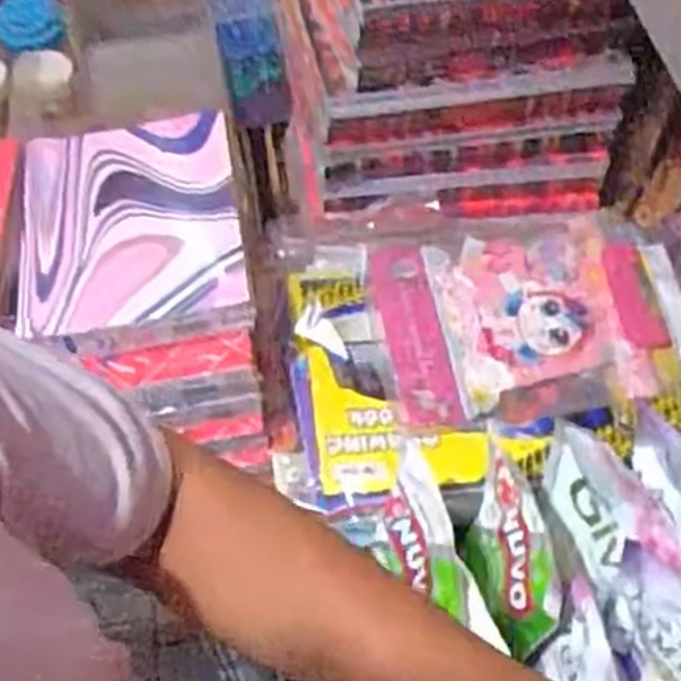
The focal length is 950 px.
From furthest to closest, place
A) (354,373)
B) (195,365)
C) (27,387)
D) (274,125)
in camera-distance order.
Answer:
(274,125) → (354,373) → (195,365) → (27,387)

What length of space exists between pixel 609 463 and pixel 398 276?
9.82 inches

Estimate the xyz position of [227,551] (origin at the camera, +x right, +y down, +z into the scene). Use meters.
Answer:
(-0.056, 0.104, 0.470)

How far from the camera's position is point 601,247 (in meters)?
0.774

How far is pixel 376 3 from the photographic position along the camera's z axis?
2.190 feet

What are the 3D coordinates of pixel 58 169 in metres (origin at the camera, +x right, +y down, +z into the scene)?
(-0.218, -0.133, 0.746)

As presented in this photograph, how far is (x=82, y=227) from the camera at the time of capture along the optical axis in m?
0.726

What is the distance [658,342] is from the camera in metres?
0.747

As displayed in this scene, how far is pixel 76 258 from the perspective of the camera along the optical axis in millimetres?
711

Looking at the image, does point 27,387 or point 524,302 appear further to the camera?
point 524,302

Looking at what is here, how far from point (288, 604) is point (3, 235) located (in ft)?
1.316

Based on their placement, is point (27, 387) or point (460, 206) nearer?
point (27, 387)

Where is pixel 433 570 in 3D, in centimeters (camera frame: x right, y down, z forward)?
(5.5, 13.6, 55.7)

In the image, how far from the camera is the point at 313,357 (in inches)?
29.46

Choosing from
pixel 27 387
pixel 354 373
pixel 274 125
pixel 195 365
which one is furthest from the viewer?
pixel 274 125

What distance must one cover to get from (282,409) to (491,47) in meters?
0.316

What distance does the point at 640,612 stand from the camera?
577 millimetres

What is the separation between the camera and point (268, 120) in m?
0.959

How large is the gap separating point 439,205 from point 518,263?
80 millimetres

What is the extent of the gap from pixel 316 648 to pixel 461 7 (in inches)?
17.95

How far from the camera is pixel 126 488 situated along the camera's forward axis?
43.9 centimetres

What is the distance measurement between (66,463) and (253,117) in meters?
0.625

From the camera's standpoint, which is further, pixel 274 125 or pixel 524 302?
pixel 274 125
